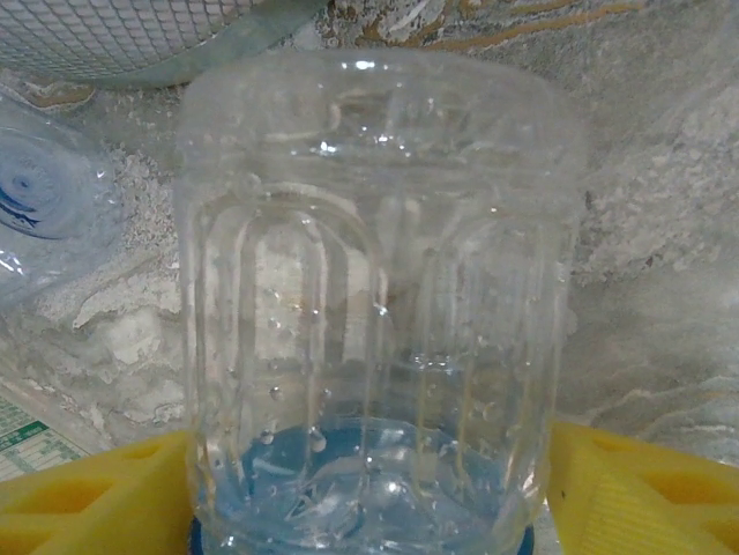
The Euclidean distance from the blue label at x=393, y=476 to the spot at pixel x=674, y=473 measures 44 millimetres.
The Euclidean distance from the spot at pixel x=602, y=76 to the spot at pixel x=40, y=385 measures 202 millimetres.
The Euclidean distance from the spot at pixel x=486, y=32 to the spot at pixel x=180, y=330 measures 117 millimetres.
